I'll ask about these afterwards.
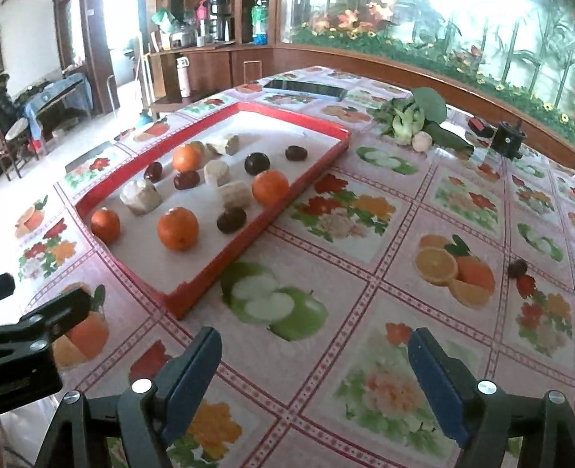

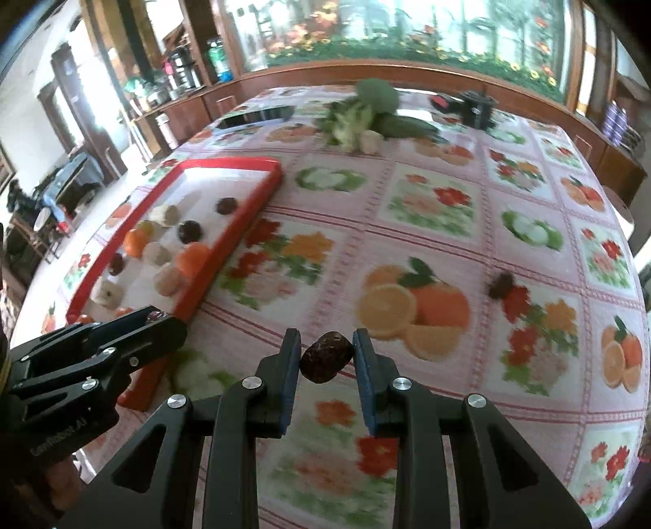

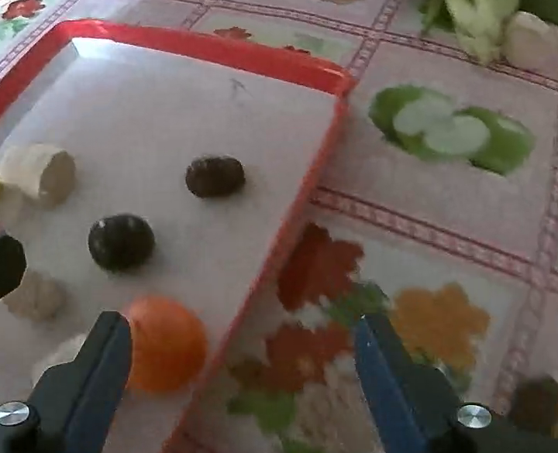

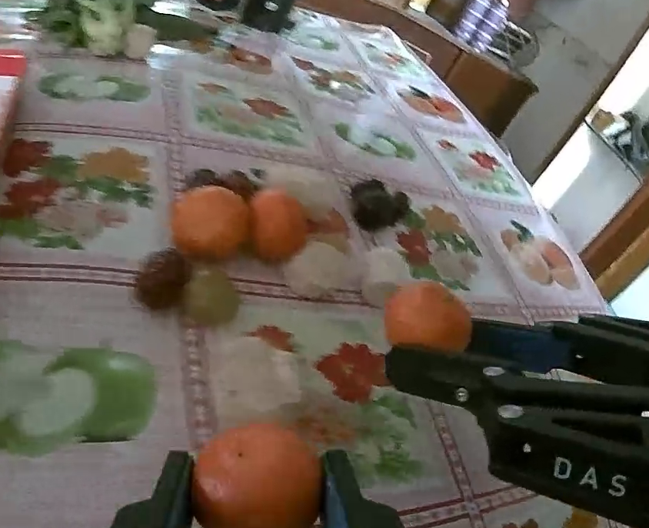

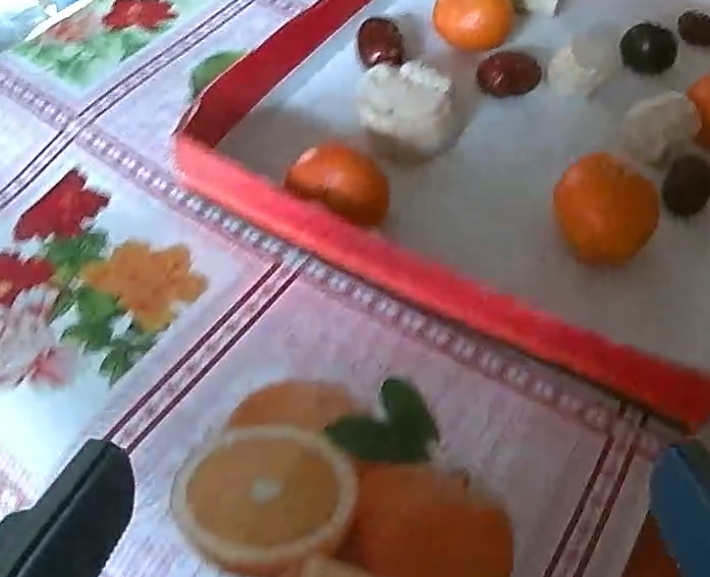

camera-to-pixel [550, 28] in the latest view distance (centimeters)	28.4
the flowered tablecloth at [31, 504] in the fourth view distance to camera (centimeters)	11.8
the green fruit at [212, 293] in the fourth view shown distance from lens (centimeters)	19.4
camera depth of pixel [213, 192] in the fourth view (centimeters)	21.8
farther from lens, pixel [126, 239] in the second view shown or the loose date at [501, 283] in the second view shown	pixel [126, 239] in the second view shown
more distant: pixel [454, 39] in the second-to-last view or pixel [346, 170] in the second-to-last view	pixel [454, 39] in the second-to-last view
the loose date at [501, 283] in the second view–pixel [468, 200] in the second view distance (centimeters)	11.3
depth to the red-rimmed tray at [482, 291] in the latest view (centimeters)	16.9
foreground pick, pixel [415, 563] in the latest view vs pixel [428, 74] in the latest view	pixel [415, 563] in the latest view
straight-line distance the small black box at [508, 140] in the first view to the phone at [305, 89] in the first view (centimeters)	42.1
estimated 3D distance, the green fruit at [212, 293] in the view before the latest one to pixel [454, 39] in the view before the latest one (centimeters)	153.5
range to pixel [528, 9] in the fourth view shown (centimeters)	150.0
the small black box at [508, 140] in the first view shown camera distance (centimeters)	37.5
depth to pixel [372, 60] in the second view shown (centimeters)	84.1
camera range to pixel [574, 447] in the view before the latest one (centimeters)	9.3
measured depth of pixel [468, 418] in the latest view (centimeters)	17.7
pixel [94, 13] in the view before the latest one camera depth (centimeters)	33.7
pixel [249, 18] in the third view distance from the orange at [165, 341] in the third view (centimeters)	22.0
